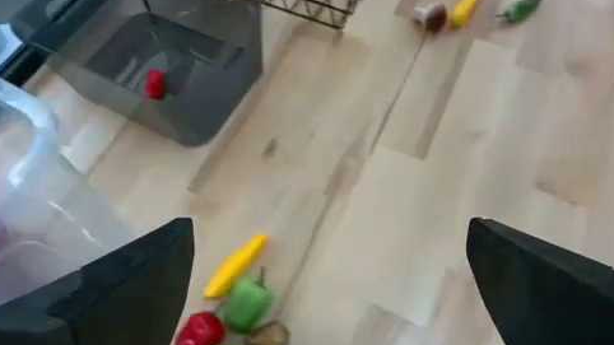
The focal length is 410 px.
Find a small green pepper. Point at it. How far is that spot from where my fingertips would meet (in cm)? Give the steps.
Where the fingertips would meet: pixel (333, 235), depth ≈ 11.0 cm
Small green pepper: pixel (522, 8), depth ≈ 41.3 cm
Forward = object depth - fingertip depth = 41.3 - 11.0 = 30.3 cm
Right of the fingertips ≈ 22.0 cm
Down from the fingertips ≈ -17.5 cm
Distance = √(forward² + right² + down²) = √(30.3² + 22.0² + (-17.5)²) = 41.3 cm
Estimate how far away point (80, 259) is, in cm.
29.2
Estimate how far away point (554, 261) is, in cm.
7.8
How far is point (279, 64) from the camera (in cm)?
41.8
